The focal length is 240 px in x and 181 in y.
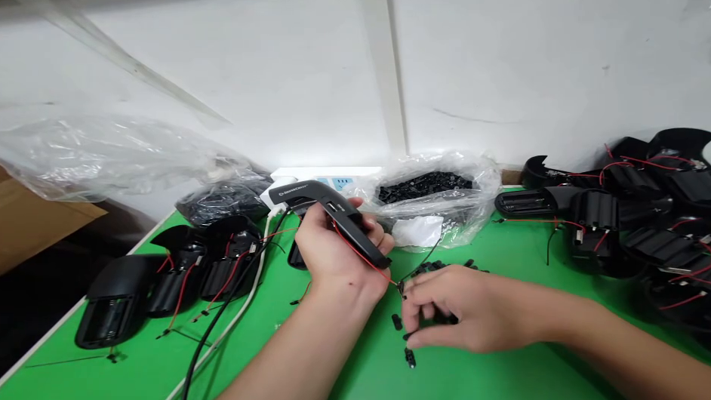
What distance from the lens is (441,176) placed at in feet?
1.22

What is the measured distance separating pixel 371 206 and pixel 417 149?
0.522 feet

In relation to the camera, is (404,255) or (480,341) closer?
(480,341)

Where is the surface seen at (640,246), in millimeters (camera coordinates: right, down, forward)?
(316, 67, 201)

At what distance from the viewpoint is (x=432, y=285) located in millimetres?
180

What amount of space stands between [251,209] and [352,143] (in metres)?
0.20

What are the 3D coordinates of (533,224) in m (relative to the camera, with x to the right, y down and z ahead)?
(0.246, 0.044, 0.287)

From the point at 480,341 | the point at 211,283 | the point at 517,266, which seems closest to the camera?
the point at 480,341

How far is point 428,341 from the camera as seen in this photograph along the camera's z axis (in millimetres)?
177

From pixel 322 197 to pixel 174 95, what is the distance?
0.29 m

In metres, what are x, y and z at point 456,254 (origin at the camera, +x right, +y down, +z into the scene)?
(0.129, 0.092, 0.281)

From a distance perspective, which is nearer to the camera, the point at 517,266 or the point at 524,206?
the point at 517,266

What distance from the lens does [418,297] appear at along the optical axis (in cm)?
18.6

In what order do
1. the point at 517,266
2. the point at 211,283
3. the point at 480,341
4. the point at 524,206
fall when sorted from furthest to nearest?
the point at 211,283 → the point at 524,206 → the point at 517,266 → the point at 480,341

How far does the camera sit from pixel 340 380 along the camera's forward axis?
213mm

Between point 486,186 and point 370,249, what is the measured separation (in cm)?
20.2

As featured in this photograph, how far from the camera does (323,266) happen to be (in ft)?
0.60

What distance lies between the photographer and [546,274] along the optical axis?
0.756ft

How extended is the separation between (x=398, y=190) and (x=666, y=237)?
1.109 feet

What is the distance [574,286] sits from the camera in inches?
8.31

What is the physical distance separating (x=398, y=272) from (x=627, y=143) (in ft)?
1.33

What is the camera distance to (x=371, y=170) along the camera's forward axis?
0.38 meters

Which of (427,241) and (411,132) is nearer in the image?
(427,241)
